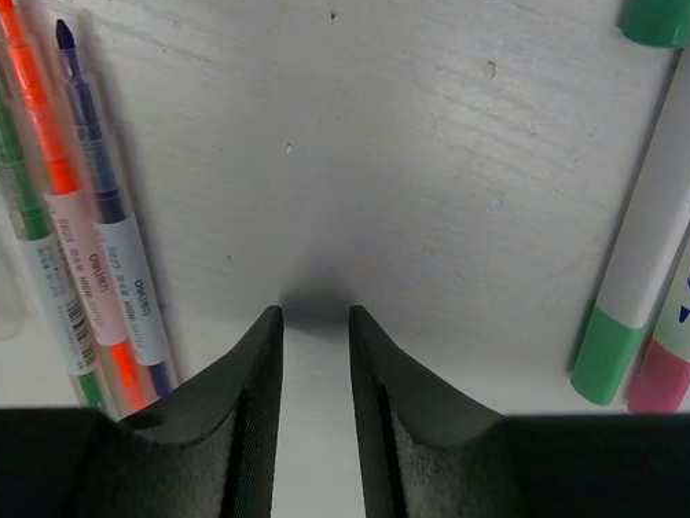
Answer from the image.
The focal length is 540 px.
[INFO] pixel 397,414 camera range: 3.1 inches
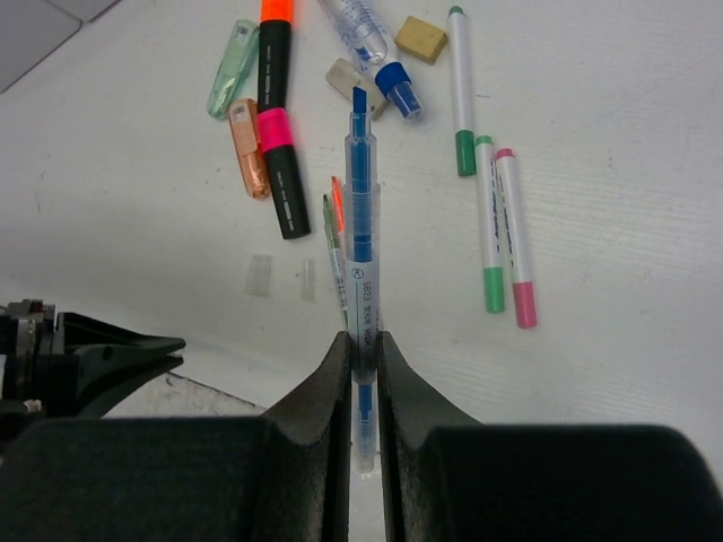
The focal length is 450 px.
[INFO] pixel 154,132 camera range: 16.4 inches
